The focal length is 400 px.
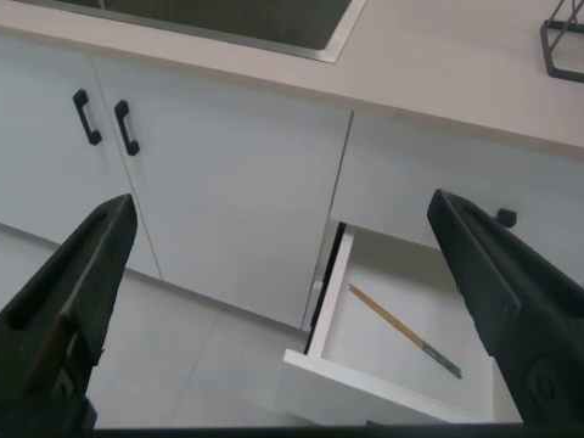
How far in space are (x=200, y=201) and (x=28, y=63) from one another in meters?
0.350

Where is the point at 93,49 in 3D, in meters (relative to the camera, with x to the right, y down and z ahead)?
(-0.270, -0.231, 0.515)

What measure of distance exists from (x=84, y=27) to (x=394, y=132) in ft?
1.481

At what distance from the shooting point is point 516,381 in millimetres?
91

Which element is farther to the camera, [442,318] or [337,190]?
[442,318]

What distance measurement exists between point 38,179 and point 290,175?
59.7 cm

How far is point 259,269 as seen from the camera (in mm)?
835

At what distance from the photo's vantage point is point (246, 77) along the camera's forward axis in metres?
0.488

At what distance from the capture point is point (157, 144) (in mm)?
639

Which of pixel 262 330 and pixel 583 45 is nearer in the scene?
pixel 583 45

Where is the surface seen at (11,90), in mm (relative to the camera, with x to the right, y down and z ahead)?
(-488, -224, 644)

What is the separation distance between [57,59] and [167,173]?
23.9 centimetres

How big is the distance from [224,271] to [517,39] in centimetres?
67.0

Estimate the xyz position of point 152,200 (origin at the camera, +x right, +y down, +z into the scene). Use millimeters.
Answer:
(-276, -37, 760)

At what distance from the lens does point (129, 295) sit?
3.544 feet

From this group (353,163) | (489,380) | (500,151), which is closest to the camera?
(500,151)

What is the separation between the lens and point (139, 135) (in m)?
0.636

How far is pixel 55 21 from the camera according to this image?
0.544 metres

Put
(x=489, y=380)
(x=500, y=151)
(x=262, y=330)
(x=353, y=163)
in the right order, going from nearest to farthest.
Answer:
(x=500, y=151)
(x=353, y=163)
(x=489, y=380)
(x=262, y=330)

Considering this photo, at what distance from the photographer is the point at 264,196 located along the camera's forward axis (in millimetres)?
661

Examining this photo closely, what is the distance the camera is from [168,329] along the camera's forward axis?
103.4 cm

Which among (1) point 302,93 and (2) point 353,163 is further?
(2) point 353,163

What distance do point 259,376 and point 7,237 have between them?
878 millimetres
